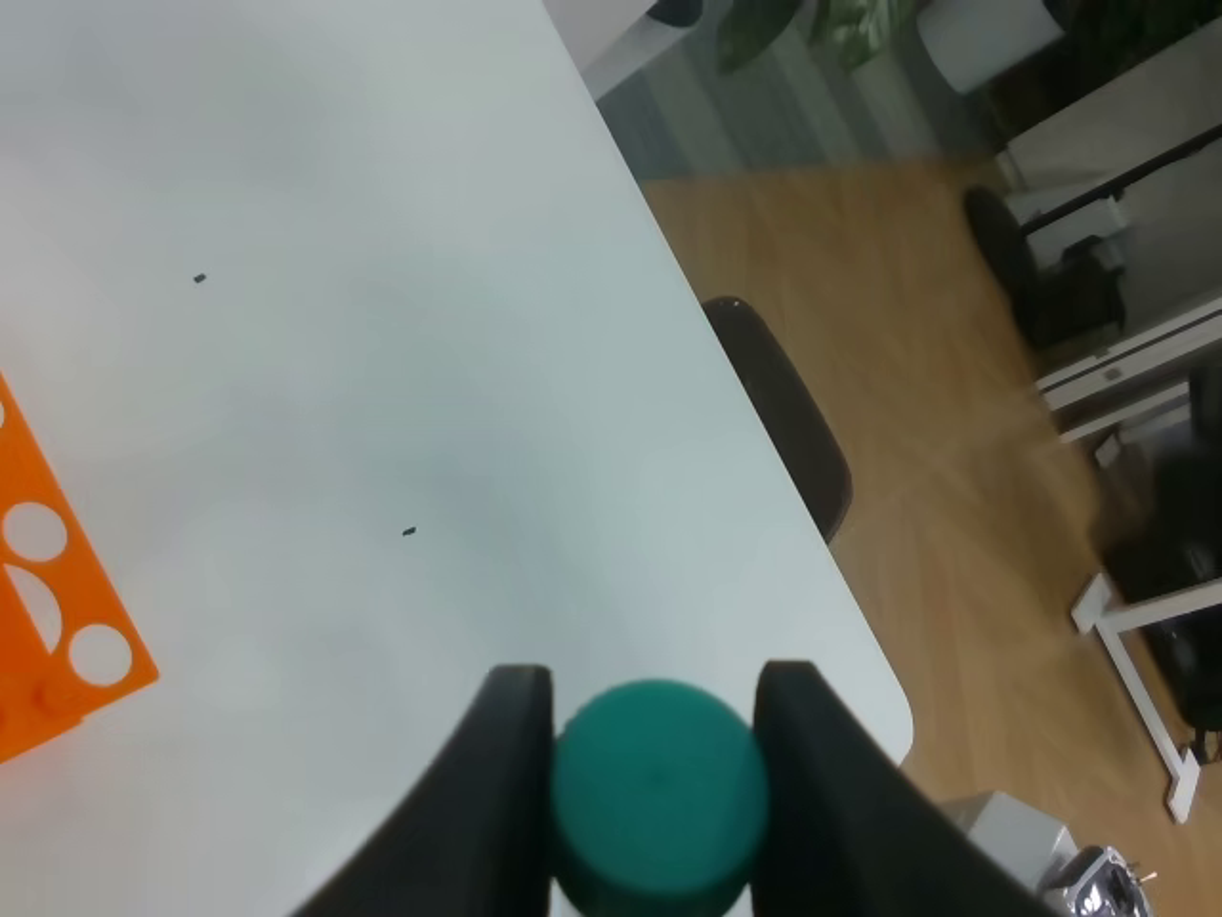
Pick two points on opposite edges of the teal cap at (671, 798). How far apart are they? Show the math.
True span ≈ 1.9 cm
Opposite edges: (552, 798), (766, 798)
Apparent span = 766 - 552 = 214 px
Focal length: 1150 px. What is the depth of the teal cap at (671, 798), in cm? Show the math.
Distance from the camera = focal length · true span / apparent span = 1150 · 1.9 / 214 = 10.2 cm
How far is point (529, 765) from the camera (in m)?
0.101
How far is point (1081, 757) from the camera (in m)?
2.737
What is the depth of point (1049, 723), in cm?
269.1
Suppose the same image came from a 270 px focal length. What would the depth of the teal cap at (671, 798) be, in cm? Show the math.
Distance from the camera = focal length · true span / apparent span = 270 · 1.9 / 214 = 2.4 cm
